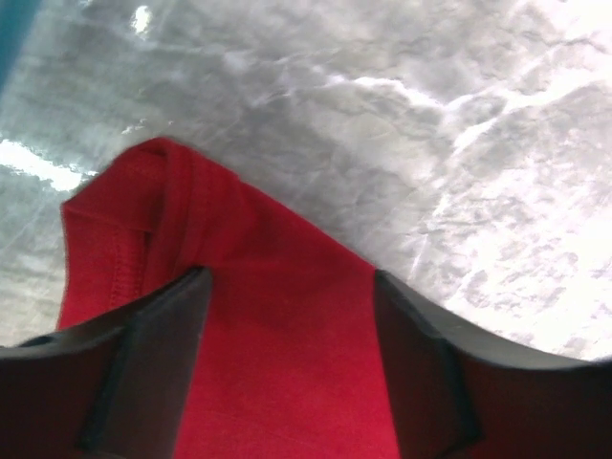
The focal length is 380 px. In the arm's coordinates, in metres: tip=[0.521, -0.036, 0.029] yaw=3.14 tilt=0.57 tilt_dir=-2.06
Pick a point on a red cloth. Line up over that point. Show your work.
Red cloth: pixel (288, 386)
Spot straight below the gripper: (283, 264)
Error right in the image ~ 0.002 m
Error up in the image ~ -0.070 m
Image right, in the arm's axes = (cos(yaw), sin(yaw)) = (cos(3.14), sin(3.14)) = (-1.000, 0.002)
Image up, in the arm's axes = (-sin(yaw), cos(yaw)) = (-0.002, -1.000)
Move = error right * image right + error up * image up = 0.002 * (-1.000, 0.002) + (-0.070) * (-0.002, -1.000) = (-0.002, 0.070) m
Target = tip + move = (0.521, -0.036) + (-0.002, 0.070) = (0.519, 0.034) m
Length of the move = sqrt((-0.002)**2 + 0.070**2) = 0.070 m
Lined up already (within 0.02 m)? 0.070 >= 0.02, so no
